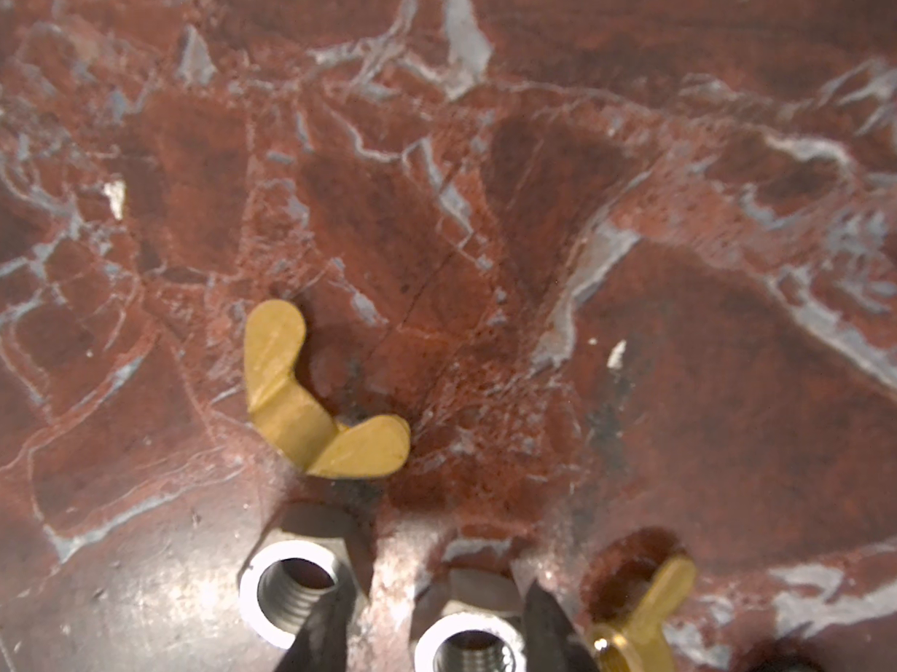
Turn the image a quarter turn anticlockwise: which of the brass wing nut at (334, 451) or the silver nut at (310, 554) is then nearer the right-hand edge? the silver nut
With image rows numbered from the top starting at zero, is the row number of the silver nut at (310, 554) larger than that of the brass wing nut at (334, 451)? yes
